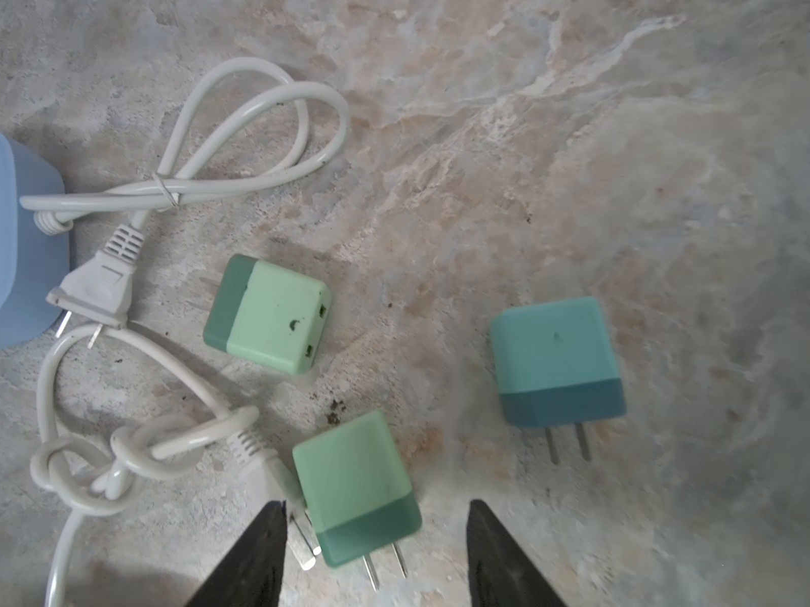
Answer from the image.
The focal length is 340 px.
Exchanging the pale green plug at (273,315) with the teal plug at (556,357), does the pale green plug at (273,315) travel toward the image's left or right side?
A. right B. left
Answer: A
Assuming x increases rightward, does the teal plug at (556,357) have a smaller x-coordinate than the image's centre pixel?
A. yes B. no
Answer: B
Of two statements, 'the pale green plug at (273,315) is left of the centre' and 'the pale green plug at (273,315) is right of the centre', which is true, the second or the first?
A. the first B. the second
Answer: A
